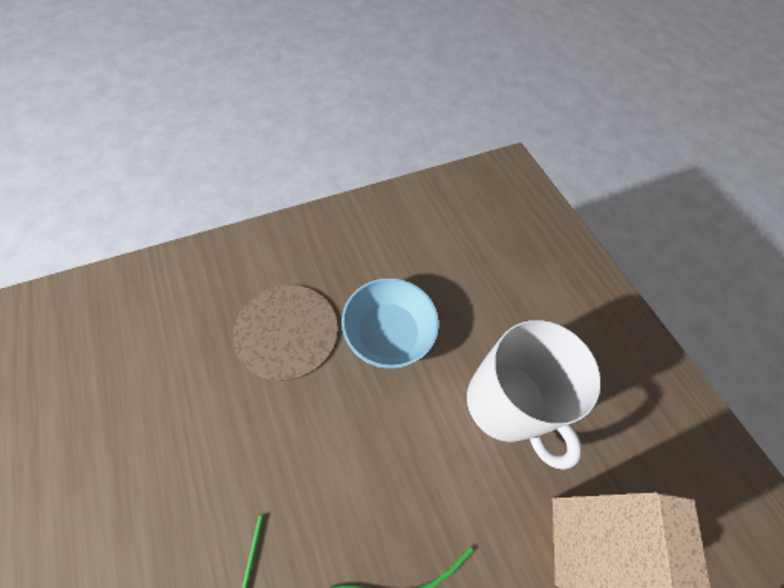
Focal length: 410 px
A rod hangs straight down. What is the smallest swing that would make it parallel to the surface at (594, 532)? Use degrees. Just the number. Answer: 0
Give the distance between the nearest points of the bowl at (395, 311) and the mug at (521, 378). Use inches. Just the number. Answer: 1.9
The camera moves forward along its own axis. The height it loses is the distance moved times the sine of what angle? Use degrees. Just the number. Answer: 62
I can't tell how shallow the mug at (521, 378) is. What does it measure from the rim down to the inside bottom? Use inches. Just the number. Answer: 3.9
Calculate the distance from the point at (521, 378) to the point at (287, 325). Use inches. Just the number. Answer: 9.6
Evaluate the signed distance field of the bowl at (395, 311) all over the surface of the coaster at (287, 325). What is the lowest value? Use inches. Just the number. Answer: 0.6
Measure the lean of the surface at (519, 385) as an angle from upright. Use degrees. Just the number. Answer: 90
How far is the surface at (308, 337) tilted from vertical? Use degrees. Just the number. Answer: 90
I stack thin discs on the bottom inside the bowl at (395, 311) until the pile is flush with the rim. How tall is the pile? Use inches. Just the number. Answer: 1.0
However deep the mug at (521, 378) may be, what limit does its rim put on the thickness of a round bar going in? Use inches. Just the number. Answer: 3.1
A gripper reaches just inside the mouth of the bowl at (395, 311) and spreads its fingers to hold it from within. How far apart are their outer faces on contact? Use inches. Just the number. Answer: 3.6
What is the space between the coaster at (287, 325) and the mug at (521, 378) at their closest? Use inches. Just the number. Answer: 5.5
